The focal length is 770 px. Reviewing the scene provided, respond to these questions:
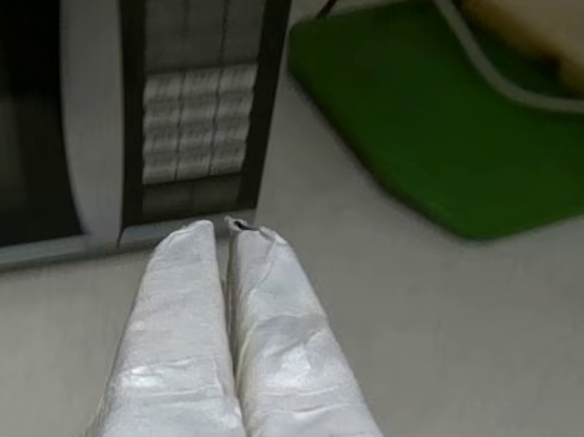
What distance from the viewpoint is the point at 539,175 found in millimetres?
666

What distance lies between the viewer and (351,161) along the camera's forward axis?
25.72 inches

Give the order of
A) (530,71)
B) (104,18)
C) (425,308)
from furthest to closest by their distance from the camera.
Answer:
(530,71) > (425,308) > (104,18)

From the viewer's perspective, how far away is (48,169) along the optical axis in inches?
18.54

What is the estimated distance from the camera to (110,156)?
1.527ft

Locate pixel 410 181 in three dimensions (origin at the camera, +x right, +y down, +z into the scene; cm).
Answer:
(8.7, -2.7, 63.1)

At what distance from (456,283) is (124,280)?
0.771 feet

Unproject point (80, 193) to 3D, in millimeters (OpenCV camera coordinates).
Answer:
(-134, -16, 478)

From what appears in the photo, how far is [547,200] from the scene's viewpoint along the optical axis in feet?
2.114

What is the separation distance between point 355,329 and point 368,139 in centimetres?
18.9

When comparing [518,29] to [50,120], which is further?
[518,29]

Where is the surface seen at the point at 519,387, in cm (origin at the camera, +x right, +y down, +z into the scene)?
(14.2, 10.9, 52.1)

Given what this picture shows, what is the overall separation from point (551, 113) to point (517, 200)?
0.397ft

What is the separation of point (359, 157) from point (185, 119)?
0.708ft

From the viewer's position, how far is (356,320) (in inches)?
20.97

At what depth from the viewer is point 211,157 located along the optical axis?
0.506m

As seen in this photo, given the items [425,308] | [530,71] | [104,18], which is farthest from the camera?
[530,71]

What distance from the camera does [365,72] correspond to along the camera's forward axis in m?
0.730

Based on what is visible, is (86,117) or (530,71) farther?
(530,71)

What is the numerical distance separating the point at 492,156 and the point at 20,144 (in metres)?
0.390

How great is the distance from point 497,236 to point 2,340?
365mm

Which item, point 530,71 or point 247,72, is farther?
point 530,71

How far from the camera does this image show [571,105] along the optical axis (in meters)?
0.717
